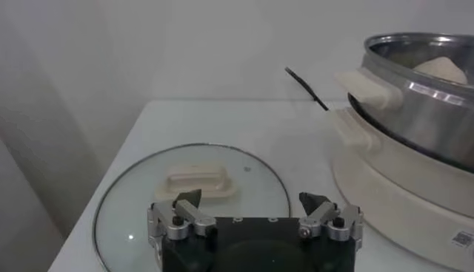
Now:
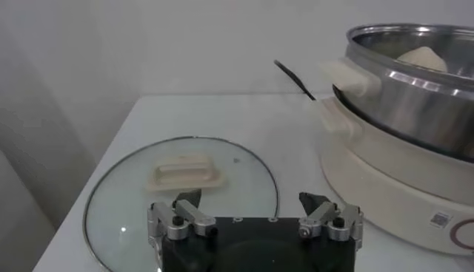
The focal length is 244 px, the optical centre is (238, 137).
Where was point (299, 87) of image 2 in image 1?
[309, 94]
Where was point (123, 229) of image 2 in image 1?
[130, 237]
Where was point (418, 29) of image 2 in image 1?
[437, 39]
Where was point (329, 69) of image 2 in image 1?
[346, 80]
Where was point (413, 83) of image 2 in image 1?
[434, 96]
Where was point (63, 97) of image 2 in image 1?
[74, 100]
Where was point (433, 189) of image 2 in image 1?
[456, 206]
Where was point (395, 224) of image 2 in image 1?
[414, 240]
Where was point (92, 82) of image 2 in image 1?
[103, 86]
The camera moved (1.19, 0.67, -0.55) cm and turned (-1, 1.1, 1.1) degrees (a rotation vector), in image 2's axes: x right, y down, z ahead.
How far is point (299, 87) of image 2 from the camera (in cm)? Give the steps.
Match in image 1: (309, 94)
Lens distortion: small
Corrected for the turn = (309, 94) rotated by (1, -1.1, -1.1) degrees = (303, 89)
Disparity in x = 303 - 299 = 4 px, too small to triangulate
Depth by eye ≈ 67.4 cm
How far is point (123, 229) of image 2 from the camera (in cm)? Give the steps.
Match in image 1: (130, 237)
Lens distortion: small
Corrected for the turn = (130, 237) rotated by (1, -1.1, -1.1) degrees = (127, 235)
Disparity in y = 235 - 229 = 6 px, too small to triangulate
Depth by eye ≈ 31.6 cm
